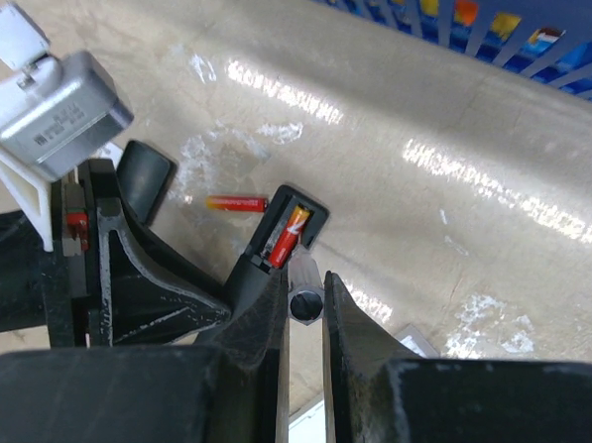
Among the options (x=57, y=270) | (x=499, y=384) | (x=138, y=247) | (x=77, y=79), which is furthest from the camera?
(x=138, y=247)

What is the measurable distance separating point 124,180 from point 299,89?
146 millimetres

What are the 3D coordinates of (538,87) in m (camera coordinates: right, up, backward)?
(0.136, 0.075, -0.213)

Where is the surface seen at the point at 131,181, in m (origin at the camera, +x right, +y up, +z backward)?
(-0.121, 0.029, -0.292)

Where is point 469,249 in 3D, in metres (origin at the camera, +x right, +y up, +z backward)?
(0.104, -0.017, -0.229)

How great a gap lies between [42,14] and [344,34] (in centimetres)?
24.6

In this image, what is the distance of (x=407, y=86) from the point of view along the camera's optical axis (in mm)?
235

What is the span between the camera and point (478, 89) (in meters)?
0.22

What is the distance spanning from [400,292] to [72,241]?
0.18 m

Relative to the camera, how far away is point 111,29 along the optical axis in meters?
0.30

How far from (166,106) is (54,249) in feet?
0.52

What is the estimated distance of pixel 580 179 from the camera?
209 mm

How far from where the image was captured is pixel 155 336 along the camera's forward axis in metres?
0.23

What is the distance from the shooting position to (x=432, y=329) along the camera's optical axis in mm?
239

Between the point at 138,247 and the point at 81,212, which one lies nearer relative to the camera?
the point at 81,212

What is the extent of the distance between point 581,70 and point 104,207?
0.21 m

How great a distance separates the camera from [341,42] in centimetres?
24.5

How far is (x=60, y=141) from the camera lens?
0.469 ft

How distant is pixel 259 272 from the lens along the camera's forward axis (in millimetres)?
262

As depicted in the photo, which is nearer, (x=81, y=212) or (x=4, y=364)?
(x=4, y=364)

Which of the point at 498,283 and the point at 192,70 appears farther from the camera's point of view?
the point at 192,70

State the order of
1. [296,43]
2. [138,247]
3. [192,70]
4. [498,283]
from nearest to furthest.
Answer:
[138,247] → [498,283] → [296,43] → [192,70]

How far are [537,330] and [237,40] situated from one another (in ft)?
0.87
